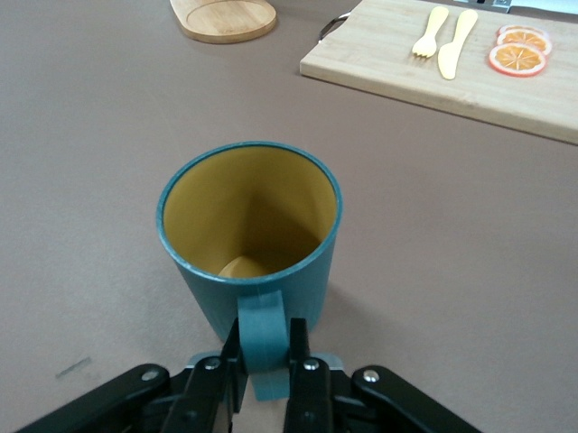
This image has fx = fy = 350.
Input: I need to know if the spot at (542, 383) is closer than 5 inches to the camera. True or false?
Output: False.
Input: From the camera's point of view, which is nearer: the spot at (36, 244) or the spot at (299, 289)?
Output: The spot at (299, 289).
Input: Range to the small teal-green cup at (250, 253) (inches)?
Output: 9 inches.
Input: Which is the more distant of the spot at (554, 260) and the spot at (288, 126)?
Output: The spot at (288, 126).
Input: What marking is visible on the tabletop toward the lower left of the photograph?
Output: A short dark smudge
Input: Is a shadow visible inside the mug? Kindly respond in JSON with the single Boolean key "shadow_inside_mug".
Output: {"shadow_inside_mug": true}
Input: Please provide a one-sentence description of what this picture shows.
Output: A robotic gripper is positioned at the handle of a blue mug with a yellow interior on a greyish table, with a wooden board bearing a fork, a knife and citrus slices in the background.
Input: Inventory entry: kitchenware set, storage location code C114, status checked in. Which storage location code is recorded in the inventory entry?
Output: The recorded storage location code is C114.
